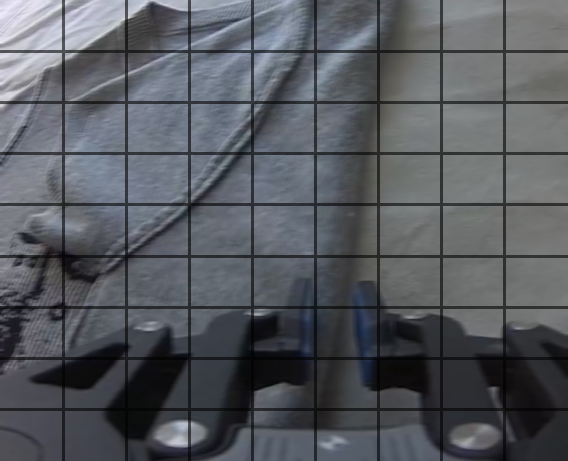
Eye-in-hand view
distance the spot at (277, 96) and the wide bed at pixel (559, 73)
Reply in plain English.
The distance is about 143 mm.
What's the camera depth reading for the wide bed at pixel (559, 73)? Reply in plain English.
I'd estimate 201 mm.
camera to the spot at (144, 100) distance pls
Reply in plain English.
The camera is 306 mm from the spot at (144, 100).
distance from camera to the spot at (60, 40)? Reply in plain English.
Approximately 468 mm.
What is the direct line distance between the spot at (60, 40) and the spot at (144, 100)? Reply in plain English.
The distance is about 249 mm.
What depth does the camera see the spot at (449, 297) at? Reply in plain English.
It's about 171 mm away.
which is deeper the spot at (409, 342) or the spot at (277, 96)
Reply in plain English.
The farther one is the spot at (277, 96).
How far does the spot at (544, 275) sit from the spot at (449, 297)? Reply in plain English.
Around 35 mm.
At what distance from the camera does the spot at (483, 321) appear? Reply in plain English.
About 162 mm.
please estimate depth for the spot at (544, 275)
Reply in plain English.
Roughly 160 mm from the viewpoint.
